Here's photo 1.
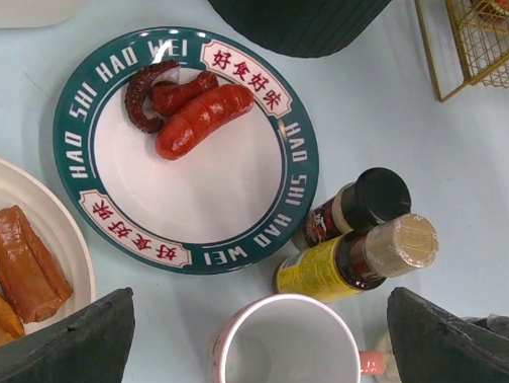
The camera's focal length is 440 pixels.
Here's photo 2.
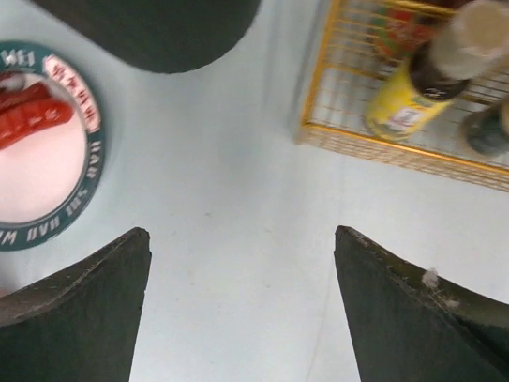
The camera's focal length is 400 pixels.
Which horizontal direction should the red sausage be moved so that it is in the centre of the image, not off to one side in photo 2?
Right
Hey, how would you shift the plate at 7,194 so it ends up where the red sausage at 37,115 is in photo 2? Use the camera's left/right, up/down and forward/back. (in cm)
Right by 4.4 cm, up by 7.4 cm, back by 2.8 cm
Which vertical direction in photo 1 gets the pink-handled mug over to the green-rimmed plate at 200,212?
Up
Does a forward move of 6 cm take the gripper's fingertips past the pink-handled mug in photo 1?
Yes
